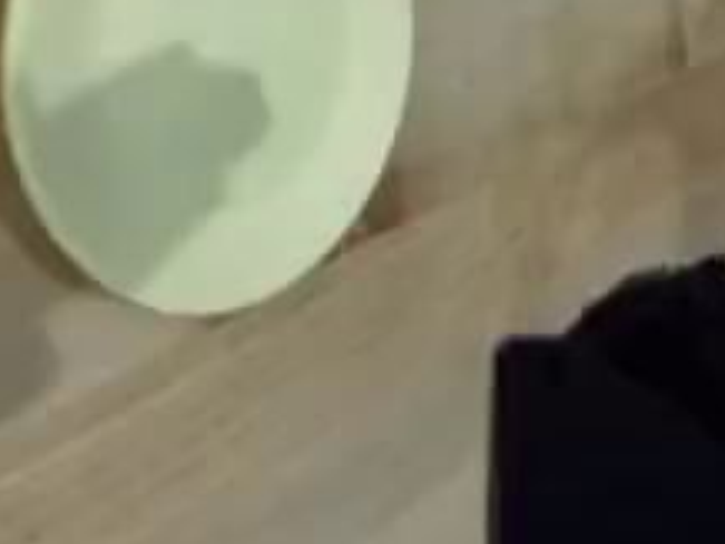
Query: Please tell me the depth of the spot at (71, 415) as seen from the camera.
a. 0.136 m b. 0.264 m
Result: b
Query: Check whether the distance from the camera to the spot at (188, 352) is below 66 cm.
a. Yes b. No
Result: a
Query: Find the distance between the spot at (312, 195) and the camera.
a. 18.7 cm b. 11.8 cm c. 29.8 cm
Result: c
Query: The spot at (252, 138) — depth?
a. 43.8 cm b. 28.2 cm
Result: b
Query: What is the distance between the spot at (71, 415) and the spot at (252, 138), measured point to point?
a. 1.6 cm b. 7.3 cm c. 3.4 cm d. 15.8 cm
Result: b
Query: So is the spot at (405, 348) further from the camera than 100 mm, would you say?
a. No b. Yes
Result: b
